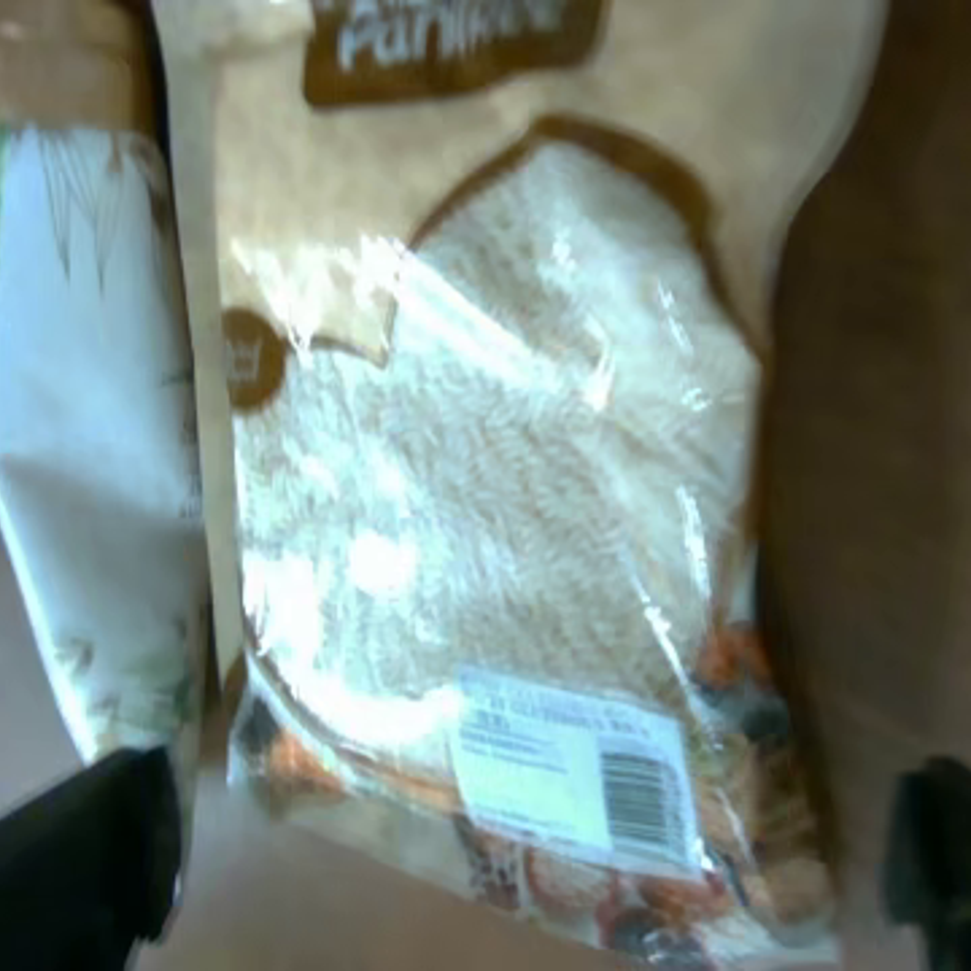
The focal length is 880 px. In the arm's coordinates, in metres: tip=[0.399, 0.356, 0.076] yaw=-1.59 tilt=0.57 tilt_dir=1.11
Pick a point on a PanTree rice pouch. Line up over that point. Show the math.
PanTree rice pouch: pixel (494, 179)
Spot straight below the gripper: (703, 633)
Error right in the image: about -0.045 m
Error up in the image: about 0.075 m
Image right, in the arm's axes = (cos(yaw), sin(yaw)) = (cos(-1.59), sin(-1.59)) = (-0.019, -1.000)
Image up, in the arm's axes = (-sin(yaw), cos(yaw)) = (1.000, -0.019)
Move = error right * image right + error up * image up = -0.045 * (-0.019, -1.000) + 0.075 * (1.000, -0.019) = (0.076, 0.044) m
Goal = tip + move = (0.399, 0.356) + (0.076, 0.044) = (0.475, 0.400) m
Distance to move = sqrt(0.076^2 + 0.044^2) = 0.088 m
Already lined up (within 0.02 m)? 0.088 >= 0.02, so no
